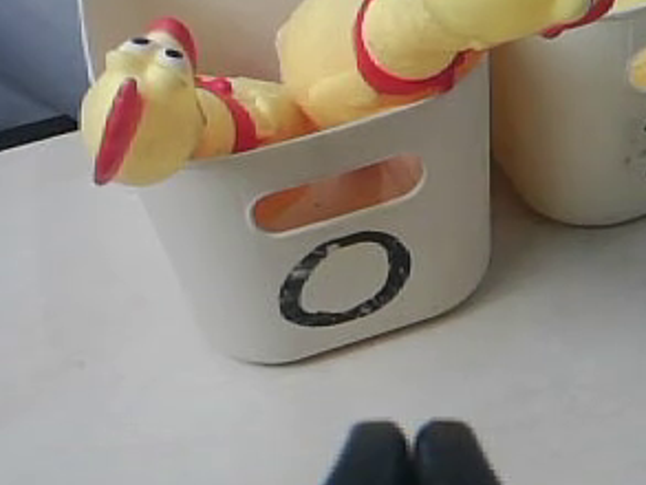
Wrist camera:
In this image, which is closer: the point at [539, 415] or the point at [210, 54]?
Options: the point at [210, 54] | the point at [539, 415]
the point at [539, 415]
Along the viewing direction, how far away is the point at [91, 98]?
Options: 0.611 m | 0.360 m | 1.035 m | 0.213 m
0.360 m
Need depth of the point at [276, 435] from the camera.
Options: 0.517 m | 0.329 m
0.517 m
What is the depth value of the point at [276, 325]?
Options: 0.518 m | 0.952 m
0.518 m
